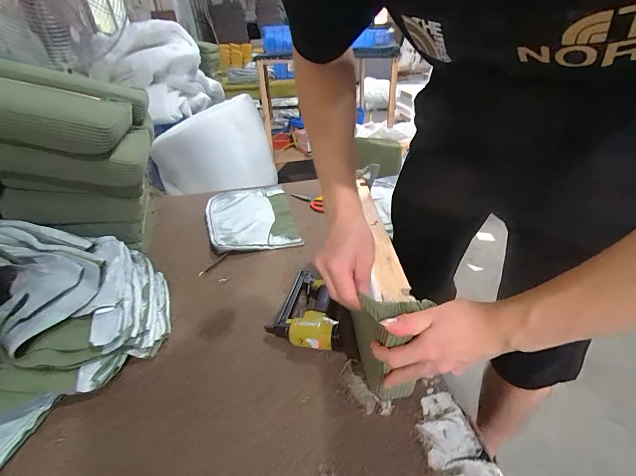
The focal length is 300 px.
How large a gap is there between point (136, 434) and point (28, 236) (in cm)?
39.6

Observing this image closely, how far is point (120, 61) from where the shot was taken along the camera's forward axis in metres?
1.531

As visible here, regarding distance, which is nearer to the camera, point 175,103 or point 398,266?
point 398,266

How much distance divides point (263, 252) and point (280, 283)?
0.425 feet

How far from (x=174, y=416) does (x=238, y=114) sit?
60.32 inches

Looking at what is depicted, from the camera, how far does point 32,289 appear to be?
1.664ft

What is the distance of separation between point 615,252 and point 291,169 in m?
1.733

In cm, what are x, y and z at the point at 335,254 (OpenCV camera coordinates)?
(2.1, 2.0, 37.1)

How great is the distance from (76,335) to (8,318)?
0.302 feet

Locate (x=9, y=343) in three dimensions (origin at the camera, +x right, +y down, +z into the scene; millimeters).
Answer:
(-456, 156, 449)

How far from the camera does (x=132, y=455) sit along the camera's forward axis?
42.1 cm

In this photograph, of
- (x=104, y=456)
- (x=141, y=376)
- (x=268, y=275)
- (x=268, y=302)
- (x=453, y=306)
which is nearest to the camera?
(x=453, y=306)

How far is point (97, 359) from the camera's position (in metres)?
0.500

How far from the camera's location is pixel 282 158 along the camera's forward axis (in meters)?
1.928

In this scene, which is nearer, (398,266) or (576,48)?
(576,48)

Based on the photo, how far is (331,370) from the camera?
0.511 metres

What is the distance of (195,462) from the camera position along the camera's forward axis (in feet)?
1.351

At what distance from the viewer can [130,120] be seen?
673mm

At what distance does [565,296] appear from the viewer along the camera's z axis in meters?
0.248

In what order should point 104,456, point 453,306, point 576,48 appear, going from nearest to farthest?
point 576,48 < point 453,306 < point 104,456

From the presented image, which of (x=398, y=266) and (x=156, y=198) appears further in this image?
(x=156, y=198)

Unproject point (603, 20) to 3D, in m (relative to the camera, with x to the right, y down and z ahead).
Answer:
(0.142, -0.108, 0.151)

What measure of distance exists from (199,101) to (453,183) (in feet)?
6.552
